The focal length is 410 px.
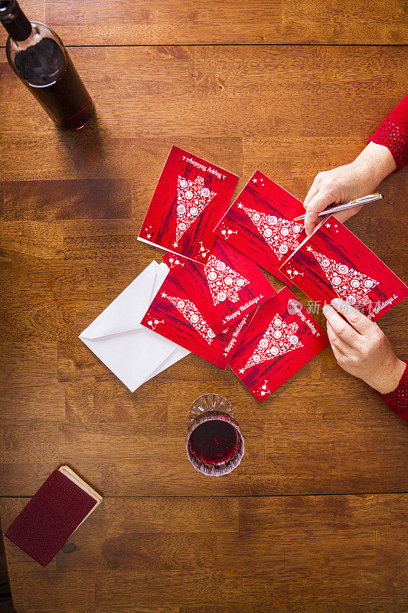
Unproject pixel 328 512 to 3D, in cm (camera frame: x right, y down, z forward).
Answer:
(31, 51, 102)

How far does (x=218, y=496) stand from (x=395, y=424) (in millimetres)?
476

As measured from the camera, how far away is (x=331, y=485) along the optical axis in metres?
1.02

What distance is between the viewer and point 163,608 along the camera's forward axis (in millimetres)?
1011

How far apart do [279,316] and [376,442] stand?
400 mm

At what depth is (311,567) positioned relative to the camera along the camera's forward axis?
3.34ft

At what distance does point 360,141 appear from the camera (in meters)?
1.00

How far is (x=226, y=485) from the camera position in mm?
1007

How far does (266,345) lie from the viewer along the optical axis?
1.00 metres

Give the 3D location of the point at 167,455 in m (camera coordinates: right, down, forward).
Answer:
(-0.09, 0.37, 1.01)

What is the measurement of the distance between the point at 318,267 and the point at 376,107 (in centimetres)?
42

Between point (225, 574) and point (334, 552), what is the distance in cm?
28

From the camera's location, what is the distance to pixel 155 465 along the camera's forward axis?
3.32ft

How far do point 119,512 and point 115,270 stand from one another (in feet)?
1.96

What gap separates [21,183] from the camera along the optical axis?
99cm

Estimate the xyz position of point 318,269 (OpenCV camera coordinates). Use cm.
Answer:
(28, -9, 98)

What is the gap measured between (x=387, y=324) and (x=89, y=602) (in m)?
1.01

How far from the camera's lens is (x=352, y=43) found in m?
0.98
